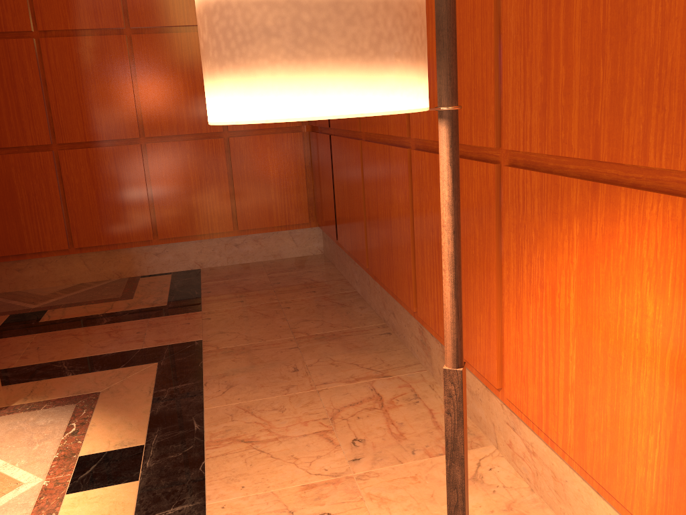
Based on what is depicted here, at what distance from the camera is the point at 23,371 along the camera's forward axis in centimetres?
309

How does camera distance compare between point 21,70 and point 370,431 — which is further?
point 21,70

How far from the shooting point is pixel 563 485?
174 cm

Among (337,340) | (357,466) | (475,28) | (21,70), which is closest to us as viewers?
(475,28)

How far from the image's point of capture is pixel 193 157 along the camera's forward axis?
465 centimetres

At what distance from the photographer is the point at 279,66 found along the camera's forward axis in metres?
0.66

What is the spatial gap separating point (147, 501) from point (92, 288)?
2.88 m

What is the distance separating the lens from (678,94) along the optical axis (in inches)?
43.2

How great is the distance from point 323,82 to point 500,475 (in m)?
1.75

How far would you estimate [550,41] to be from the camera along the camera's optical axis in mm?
1472

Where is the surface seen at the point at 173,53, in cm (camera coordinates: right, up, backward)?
(-127, 135, -447)

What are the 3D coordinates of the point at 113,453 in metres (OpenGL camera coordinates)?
(-0.88, -0.84, -2.28)

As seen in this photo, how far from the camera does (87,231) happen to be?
4574mm

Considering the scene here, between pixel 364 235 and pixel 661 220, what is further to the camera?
pixel 364 235

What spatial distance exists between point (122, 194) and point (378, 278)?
236 cm

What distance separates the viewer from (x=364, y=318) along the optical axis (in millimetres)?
3530

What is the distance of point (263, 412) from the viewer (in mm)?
2519

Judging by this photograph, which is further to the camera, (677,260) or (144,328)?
(144,328)

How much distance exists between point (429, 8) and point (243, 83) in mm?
1690

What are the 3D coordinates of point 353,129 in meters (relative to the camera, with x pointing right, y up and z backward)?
(0.06, 0.61, -3.45)

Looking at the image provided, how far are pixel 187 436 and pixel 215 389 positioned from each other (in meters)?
0.39

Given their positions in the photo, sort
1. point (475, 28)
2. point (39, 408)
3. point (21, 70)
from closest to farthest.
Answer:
1. point (475, 28)
2. point (39, 408)
3. point (21, 70)

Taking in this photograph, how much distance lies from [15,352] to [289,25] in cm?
337
